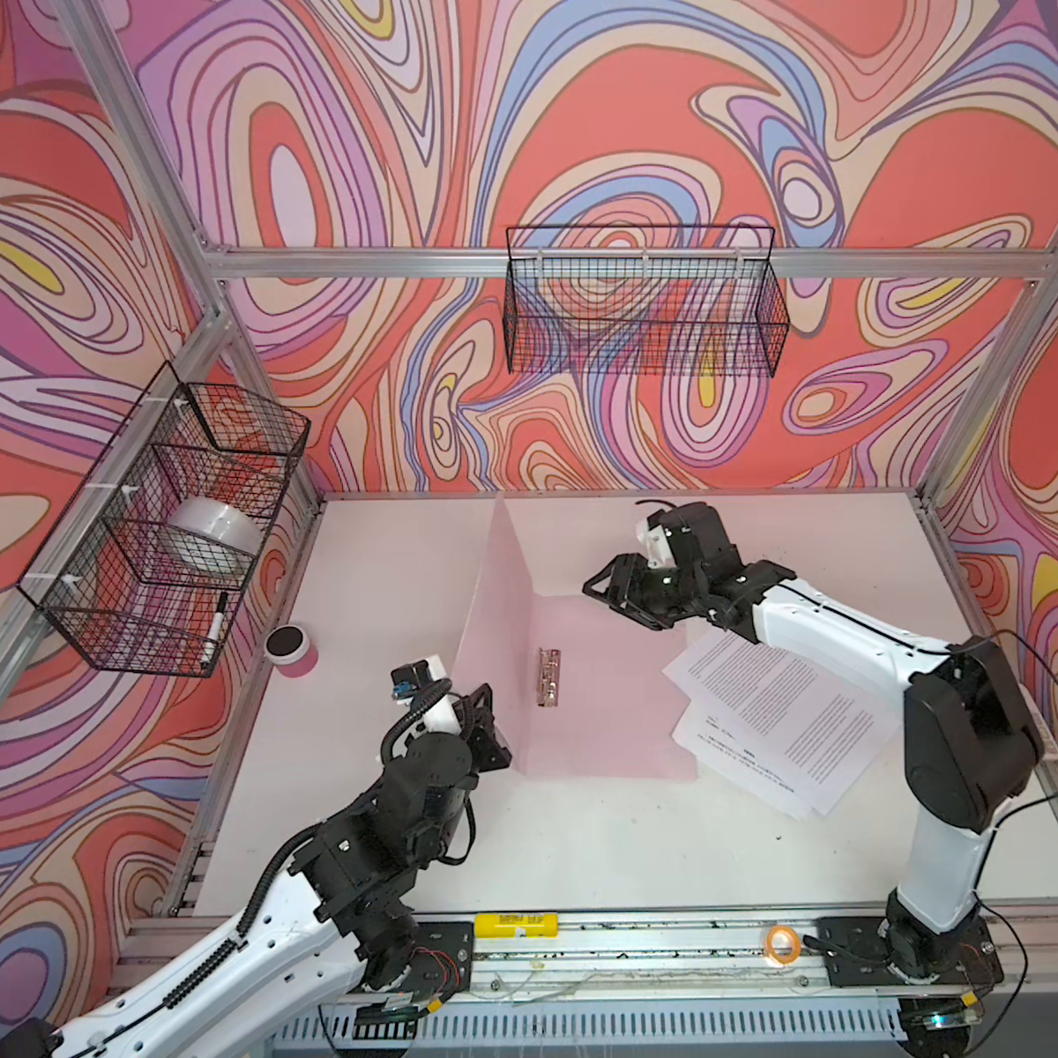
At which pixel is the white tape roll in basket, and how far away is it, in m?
(220, 524), 0.739 m
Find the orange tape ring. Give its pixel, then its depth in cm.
(784, 944), 75.8 cm
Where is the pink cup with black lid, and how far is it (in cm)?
(287, 646), 95.0 cm
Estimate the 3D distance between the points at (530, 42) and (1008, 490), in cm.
94.5
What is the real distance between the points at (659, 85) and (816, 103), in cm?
20.1
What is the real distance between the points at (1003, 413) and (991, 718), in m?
0.74
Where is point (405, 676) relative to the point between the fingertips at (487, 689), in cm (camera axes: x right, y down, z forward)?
-6.1, -3.8, -12.5
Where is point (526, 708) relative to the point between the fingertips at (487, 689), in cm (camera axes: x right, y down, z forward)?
2.8, 6.7, 18.8
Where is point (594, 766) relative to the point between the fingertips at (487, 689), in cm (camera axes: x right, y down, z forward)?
12.8, 13.2, 12.3
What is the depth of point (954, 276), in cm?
97.6
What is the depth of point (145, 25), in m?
0.73
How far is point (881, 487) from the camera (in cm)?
129.7
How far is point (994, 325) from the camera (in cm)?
103.3
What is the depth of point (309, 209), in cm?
88.5
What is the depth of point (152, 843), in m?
0.81
